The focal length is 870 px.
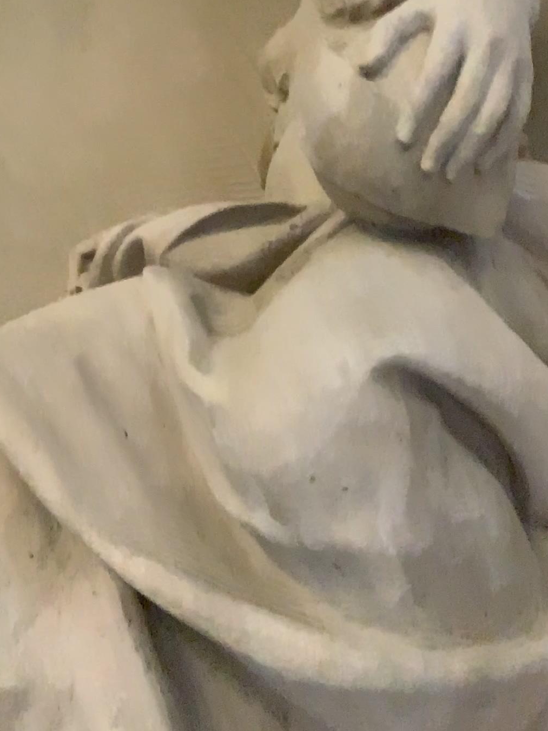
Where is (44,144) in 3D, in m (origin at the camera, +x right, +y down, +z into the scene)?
(-0.83, -0.80, 3.14)

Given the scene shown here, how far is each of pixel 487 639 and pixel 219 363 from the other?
1.73ft

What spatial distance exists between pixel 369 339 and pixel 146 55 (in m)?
2.52

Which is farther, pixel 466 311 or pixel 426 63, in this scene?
pixel 466 311

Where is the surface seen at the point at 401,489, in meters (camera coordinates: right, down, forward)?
(0.16, 0.16, 1.12)

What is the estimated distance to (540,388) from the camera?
125 cm

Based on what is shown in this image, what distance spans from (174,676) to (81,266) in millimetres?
1172

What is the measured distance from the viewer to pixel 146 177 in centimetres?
308

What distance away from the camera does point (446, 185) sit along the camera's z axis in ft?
4.08

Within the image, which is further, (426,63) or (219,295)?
(219,295)

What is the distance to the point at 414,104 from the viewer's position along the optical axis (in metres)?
1.17

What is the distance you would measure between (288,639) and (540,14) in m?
2.03

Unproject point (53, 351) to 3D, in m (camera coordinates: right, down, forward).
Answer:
(-0.35, -0.02, 1.38)

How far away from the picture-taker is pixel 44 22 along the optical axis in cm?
332

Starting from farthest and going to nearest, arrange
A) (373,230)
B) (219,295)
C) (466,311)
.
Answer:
(219,295) > (373,230) > (466,311)

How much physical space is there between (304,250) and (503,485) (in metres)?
0.49

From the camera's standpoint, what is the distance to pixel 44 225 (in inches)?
119

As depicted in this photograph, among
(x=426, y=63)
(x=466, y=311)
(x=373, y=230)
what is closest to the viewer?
(x=426, y=63)

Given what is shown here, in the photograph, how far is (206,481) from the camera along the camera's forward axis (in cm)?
131

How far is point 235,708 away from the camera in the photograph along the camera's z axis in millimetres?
1262

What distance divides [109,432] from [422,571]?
1.64 feet

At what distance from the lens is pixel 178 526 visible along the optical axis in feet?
4.22
